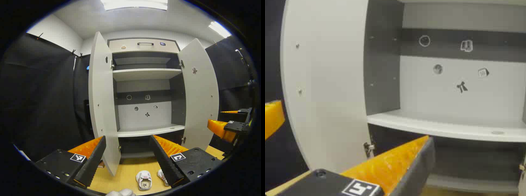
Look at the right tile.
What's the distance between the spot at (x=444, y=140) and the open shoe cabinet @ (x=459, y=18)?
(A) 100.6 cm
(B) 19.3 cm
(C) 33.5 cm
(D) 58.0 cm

D

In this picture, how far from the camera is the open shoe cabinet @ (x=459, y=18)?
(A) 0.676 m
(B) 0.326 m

A

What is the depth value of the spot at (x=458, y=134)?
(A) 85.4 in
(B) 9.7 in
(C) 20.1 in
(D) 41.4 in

C

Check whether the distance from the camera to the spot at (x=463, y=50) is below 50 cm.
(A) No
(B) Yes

A

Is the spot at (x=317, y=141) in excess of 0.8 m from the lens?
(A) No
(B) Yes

A

